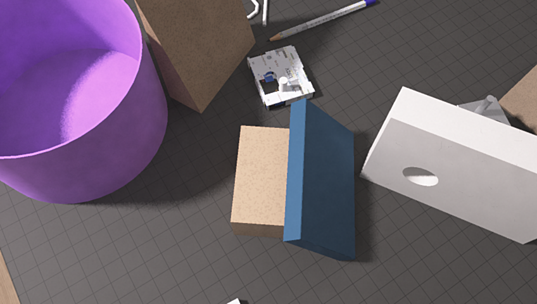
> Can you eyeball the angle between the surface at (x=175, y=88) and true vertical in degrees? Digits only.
0
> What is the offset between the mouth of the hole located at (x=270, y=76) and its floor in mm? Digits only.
5
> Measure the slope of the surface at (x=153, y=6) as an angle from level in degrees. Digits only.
74
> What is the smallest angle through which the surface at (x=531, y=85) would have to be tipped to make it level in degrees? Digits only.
15
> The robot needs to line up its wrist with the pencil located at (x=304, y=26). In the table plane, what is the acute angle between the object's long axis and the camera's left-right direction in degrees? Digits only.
26
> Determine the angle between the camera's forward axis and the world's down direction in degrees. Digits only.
25
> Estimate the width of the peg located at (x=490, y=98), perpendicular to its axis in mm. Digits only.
7
